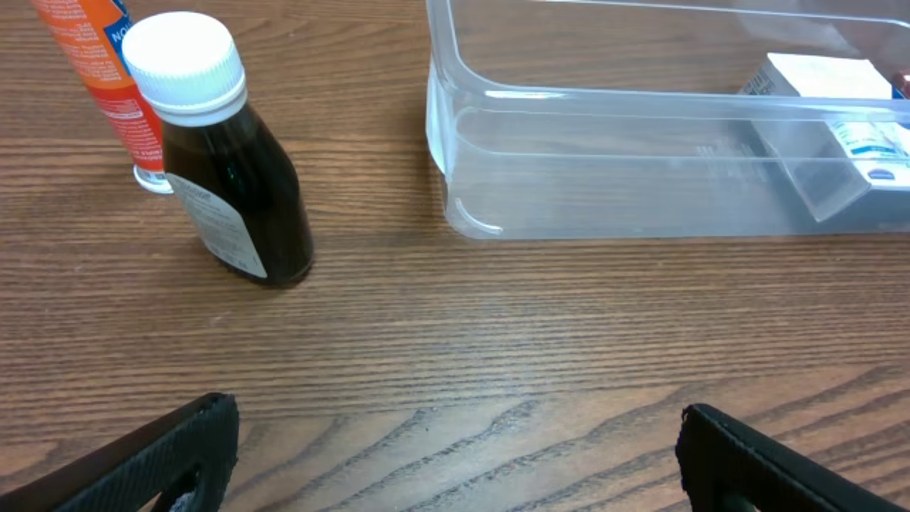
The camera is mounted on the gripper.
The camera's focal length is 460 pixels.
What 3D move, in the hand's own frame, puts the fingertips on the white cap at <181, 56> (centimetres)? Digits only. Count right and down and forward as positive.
(-7.6, -6.7, 6.8)

